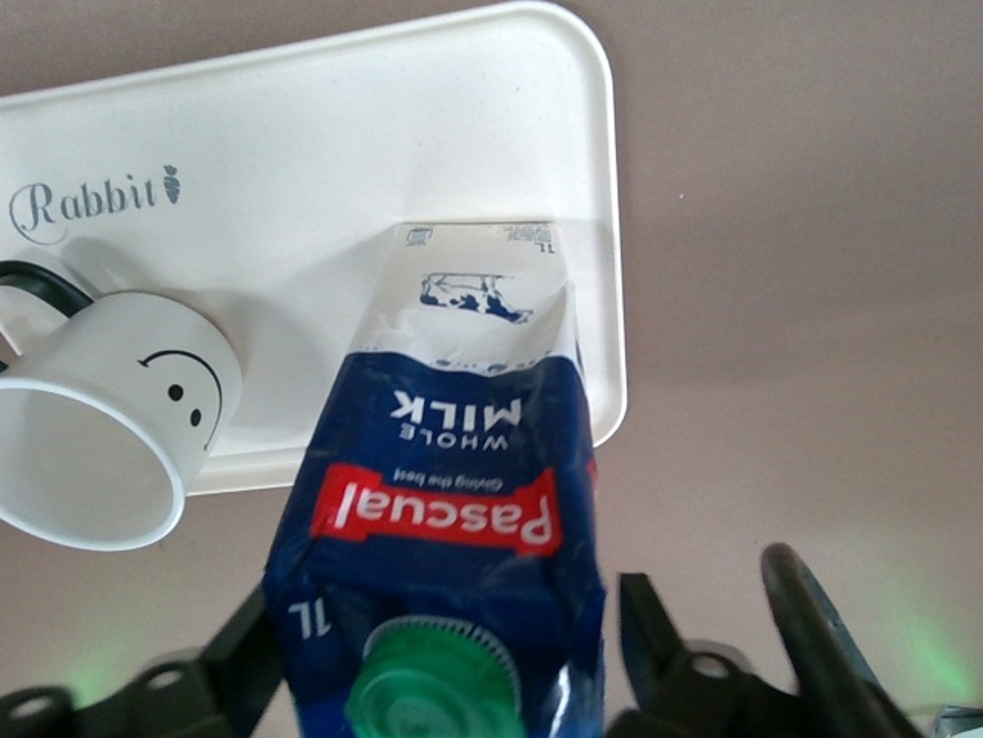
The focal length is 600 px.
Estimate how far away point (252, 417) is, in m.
0.33
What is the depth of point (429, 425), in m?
0.16
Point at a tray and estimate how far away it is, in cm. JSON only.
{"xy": [309, 154], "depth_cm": 25.3}
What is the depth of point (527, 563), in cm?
12.2
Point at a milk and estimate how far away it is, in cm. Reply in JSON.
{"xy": [447, 509], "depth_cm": 13.6}
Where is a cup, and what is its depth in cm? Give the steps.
Position in the image: (108, 446)
Edge pixels: (44, 538), (166, 298)
Size in pixels = sqrt((166 - 44)^2 + (538 - 298)^2) = 269 px
Actual size ≈ 11.9 cm
Depth = focal length * actual size / size in pixels = 600 * 11.9 / 269 = 26.5 cm
